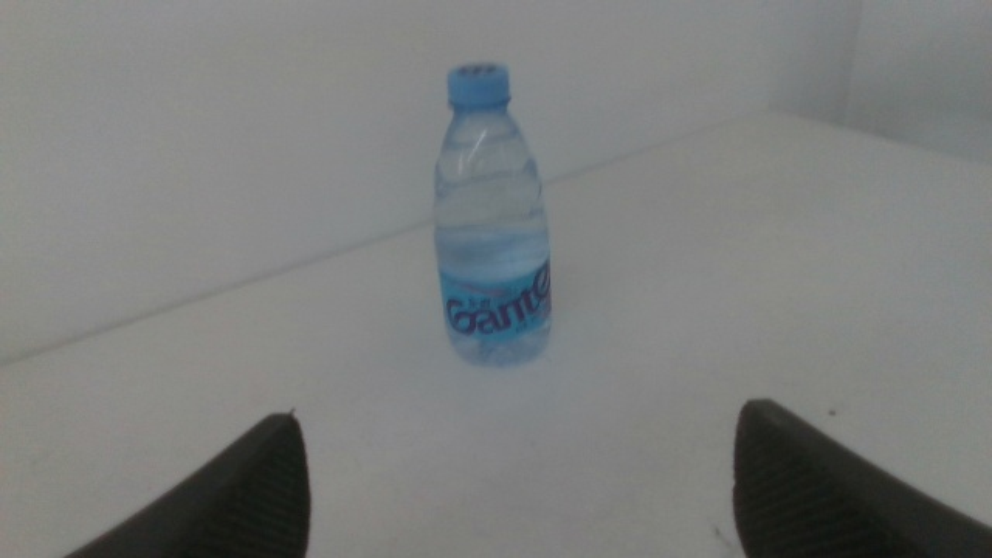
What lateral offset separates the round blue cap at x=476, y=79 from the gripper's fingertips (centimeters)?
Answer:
Maybe 1.3 centimeters left.
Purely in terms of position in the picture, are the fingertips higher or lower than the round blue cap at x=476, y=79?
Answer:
In the picture, the fingertips appear lower than the round blue cap at x=476, y=79.
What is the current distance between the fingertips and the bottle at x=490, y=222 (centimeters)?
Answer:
I'd put it at 25.0 centimeters.
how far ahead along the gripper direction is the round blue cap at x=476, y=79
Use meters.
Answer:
Looks like 0.246 meters.
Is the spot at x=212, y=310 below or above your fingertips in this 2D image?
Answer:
The spot at x=212, y=310 appears above the fingertips in the 2D image.
